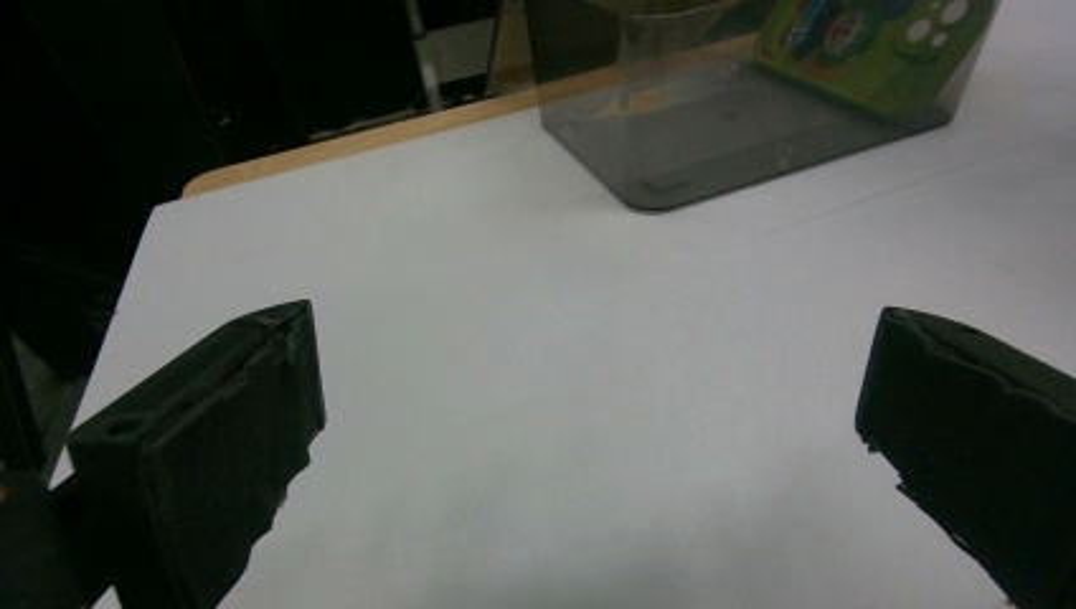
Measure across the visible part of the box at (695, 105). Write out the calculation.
Physical size ≈ 25.1 cm
Edges: (541, 105), (955, 105)
Apparent size = 955 - 541 = 414 px
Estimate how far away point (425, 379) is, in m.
0.227
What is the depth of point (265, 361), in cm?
7.1
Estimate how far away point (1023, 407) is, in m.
0.064
